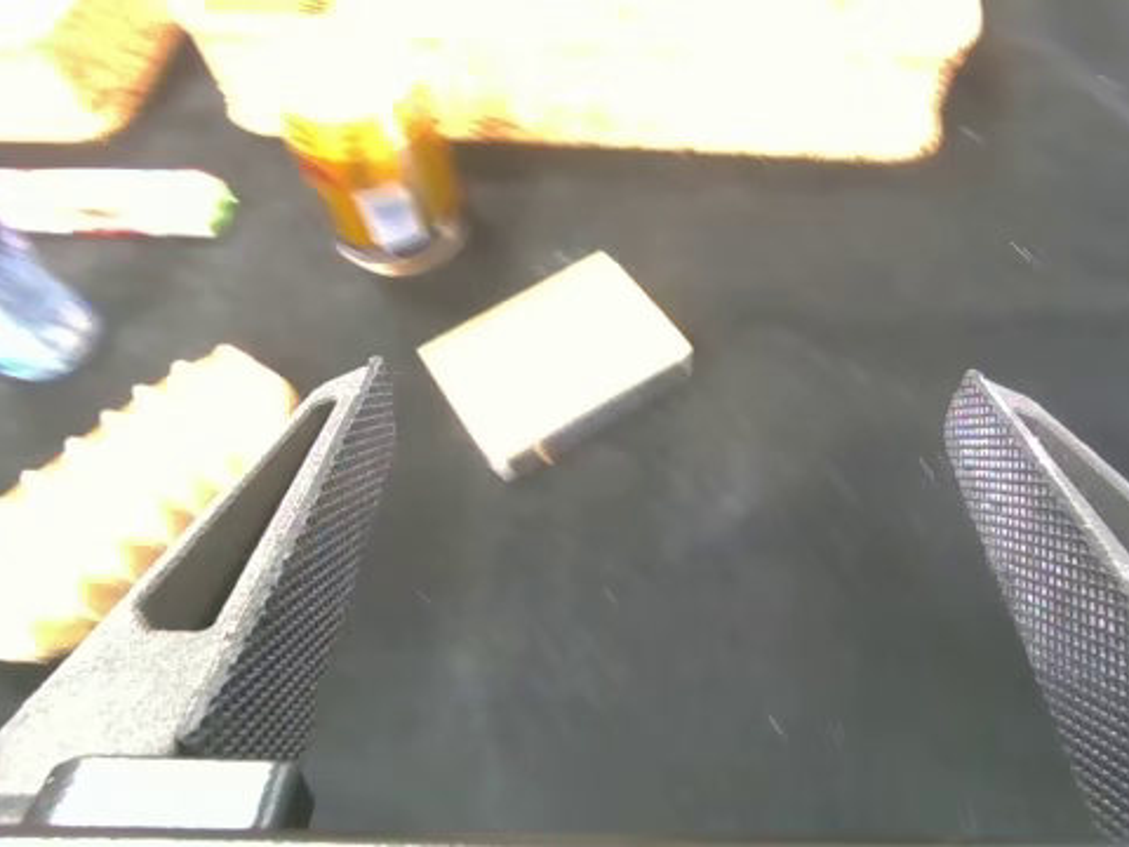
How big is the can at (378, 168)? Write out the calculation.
Physical span ≈ 9.0 cm
Edge pixels: (339, 88), (428, 267)
Span in the image = √((428 - 339)² + (267 - 88)²) = 200 px
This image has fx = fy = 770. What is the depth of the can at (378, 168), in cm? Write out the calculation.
Depth = focal length × physical span / span in the image = 770 × 9.0 / 200 = 34.6 cm
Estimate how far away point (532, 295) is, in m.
0.331
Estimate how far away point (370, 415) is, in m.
0.118
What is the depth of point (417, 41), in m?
0.371
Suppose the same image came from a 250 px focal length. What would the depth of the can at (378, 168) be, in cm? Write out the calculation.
Depth = focal length × physical span / span in the image = 250 × 9.0 / 200 = 11.2 cm
